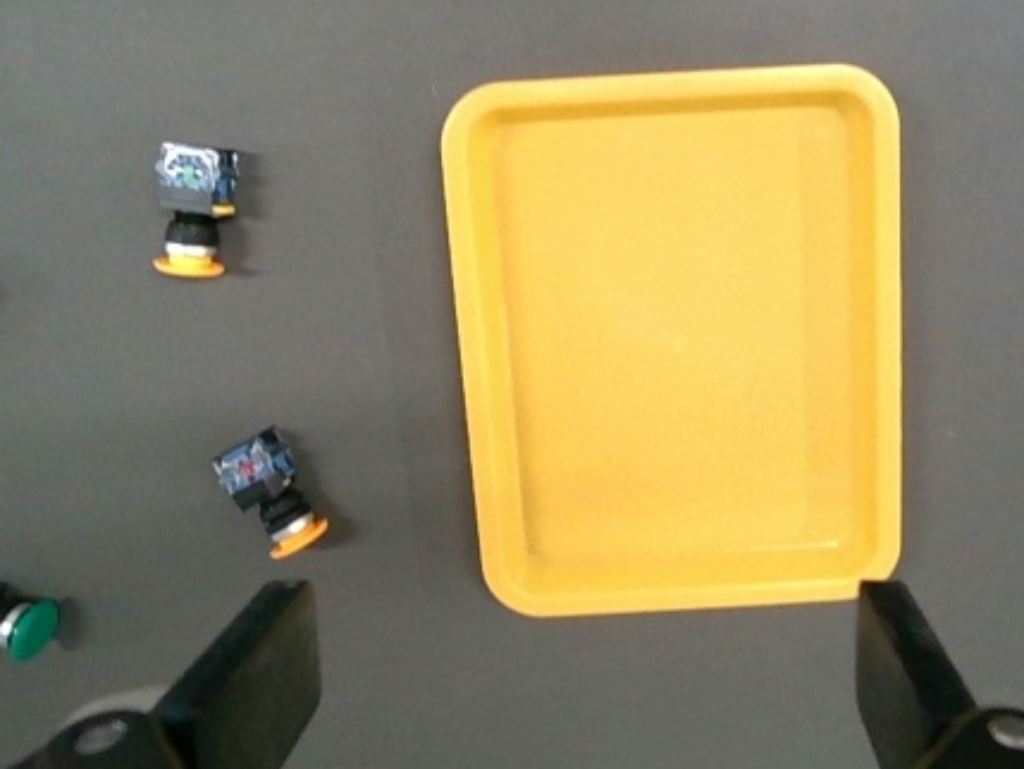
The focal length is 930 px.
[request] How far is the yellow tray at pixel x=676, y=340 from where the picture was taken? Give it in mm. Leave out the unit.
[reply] 584
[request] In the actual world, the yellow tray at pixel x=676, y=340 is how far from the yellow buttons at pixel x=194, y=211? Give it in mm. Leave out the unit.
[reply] 301
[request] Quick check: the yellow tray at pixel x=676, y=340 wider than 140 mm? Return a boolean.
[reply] true
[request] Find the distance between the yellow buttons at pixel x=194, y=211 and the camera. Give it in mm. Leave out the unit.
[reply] 547
